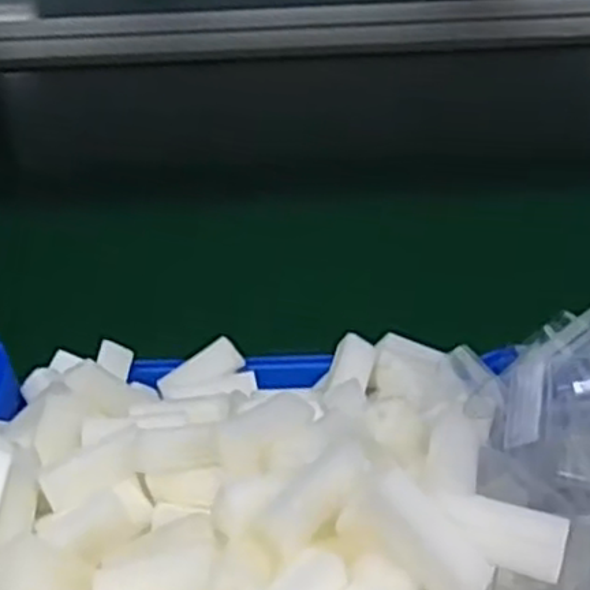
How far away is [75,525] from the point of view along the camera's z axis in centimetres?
32.6

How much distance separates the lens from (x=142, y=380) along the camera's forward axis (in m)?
0.463

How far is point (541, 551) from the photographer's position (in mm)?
282

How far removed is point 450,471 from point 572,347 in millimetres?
141

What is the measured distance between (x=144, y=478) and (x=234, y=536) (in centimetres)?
6.9

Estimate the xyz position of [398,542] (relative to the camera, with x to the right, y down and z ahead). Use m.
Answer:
(0.033, 0.080, 0.283)

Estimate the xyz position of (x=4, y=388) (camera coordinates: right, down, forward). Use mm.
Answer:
(-142, 46, 425)

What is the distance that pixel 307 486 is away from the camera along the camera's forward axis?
30.0 cm

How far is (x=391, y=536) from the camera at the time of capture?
283 mm

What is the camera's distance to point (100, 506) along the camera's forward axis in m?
0.335

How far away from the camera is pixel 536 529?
288 millimetres

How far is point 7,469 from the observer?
0.338 metres

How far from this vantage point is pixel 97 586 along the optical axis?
0.970ft

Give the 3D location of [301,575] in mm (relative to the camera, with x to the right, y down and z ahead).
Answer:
(2, 89, 275)

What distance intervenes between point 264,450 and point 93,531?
0.237ft
